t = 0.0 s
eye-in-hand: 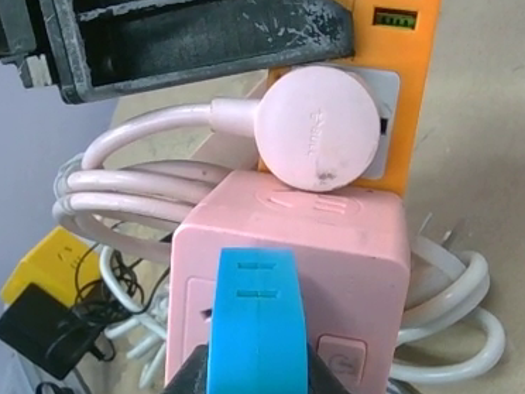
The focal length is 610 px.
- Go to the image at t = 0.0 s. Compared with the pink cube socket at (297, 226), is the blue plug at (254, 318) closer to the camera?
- yes
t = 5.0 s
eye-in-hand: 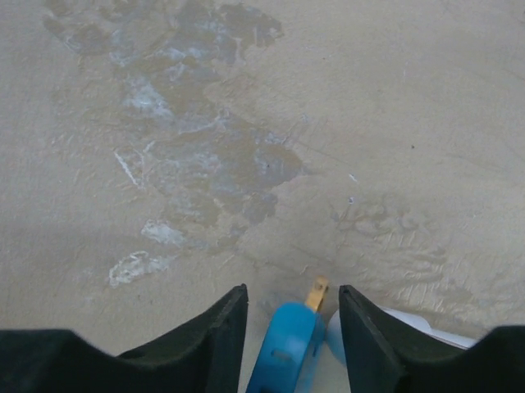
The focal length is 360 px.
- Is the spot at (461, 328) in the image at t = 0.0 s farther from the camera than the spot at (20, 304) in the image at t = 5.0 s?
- yes
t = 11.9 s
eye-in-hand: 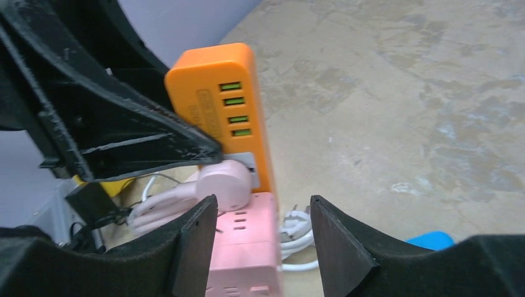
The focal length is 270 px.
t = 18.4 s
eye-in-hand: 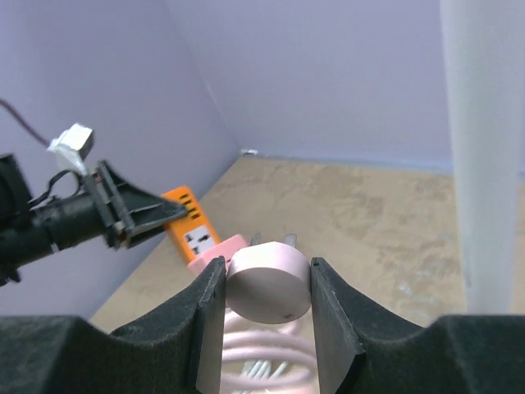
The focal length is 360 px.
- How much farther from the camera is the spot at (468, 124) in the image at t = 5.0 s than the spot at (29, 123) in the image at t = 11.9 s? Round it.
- 7 centimetres
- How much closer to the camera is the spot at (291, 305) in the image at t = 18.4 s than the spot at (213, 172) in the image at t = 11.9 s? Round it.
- 2 centimetres
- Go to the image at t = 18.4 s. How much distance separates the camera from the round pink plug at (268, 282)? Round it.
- 14 centimetres
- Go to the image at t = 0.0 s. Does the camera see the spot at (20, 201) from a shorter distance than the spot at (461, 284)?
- no
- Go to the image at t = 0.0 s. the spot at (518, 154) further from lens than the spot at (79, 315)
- no
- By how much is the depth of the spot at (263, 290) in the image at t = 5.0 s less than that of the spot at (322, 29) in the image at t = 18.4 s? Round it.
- 41 centimetres
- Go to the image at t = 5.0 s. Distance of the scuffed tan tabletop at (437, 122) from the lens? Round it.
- 21 centimetres
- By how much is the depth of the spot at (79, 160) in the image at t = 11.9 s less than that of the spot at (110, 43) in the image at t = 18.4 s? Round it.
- 56 centimetres
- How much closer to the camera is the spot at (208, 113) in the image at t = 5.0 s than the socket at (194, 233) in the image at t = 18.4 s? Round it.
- 28 centimetres
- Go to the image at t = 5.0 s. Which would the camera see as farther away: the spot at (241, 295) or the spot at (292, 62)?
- the spot at (292, 62)
